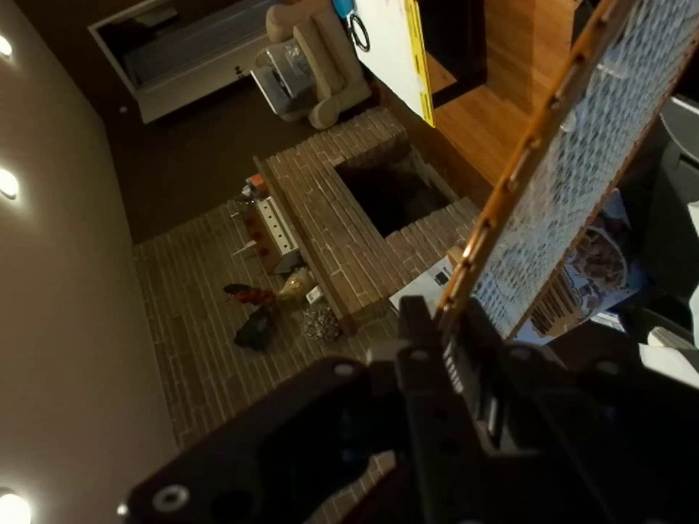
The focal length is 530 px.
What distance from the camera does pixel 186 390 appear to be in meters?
3.53

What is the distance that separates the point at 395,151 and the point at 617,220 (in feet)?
11.22

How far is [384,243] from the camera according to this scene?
3589 millimetres

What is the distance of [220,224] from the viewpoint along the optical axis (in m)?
4.22

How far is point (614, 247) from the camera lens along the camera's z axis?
3.035 feet

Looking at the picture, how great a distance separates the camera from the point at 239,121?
15.821 feet

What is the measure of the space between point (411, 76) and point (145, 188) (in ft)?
9.71

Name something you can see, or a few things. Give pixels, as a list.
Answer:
- racket (518, 178)

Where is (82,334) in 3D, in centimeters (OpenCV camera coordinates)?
(-141.7, 38.5, 282.4)

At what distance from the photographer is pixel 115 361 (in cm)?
304.8

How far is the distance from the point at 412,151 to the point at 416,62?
6.267 ft

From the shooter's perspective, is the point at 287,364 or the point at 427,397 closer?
the point at 427,397

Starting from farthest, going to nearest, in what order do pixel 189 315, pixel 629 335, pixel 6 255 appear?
pixel 189 315 > pixel 6 255 > pixel 629 335

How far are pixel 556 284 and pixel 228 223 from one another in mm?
3569

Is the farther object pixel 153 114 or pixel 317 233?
pixel 153 114

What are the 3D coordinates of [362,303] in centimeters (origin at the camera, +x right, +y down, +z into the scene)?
(8.5, 26.1, 337.3)

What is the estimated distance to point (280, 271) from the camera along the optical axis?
377.0 centimetres

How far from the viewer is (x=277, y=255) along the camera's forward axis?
3.84 meters
